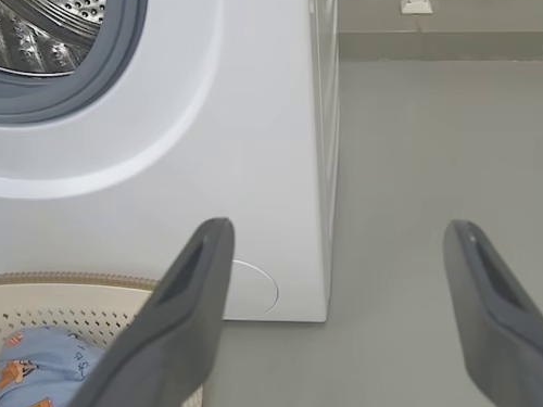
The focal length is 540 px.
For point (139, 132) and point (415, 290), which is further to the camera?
point (415, 290)

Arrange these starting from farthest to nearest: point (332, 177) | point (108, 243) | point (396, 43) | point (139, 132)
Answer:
point (396, 43)
point (332, 177)
point (108, 243)
point (139, 132)

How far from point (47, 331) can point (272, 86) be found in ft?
1.138

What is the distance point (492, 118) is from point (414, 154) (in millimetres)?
168

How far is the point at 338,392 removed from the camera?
1.863ft

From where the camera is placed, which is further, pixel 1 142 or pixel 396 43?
pixel 396 43

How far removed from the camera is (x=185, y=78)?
44.2 cm

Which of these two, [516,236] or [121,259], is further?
[516,236]

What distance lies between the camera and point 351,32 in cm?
103.5

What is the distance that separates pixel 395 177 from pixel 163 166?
0.416m

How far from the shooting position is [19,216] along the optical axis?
55.9 centimetres

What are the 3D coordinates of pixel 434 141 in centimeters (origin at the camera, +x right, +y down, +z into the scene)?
(26.2, -9.9, 84.7)

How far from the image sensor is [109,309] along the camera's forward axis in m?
0.573

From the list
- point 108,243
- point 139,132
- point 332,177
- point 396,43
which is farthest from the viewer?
point 396,43

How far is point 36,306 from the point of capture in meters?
0.587

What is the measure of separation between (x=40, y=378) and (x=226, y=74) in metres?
0.321

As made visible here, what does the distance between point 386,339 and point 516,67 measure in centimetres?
65.1

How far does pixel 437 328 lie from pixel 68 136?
430 millimetres

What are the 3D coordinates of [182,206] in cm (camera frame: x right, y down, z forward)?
(-8.2, 0.2, 51.6)

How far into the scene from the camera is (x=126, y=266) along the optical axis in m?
0.587

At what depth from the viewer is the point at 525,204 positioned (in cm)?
72.3

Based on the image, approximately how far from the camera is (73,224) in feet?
1.820

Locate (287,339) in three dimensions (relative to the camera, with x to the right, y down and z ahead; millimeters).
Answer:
(18, 150, 622)
